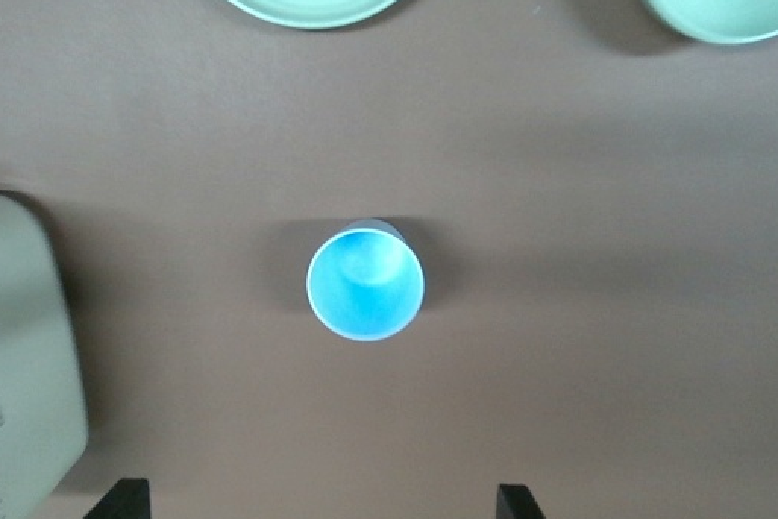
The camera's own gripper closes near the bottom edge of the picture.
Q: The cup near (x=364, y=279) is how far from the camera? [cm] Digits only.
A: 46.9
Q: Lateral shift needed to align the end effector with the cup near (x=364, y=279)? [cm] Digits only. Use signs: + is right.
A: 1.3
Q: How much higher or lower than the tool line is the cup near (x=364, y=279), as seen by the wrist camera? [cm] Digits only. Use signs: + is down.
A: -4.6
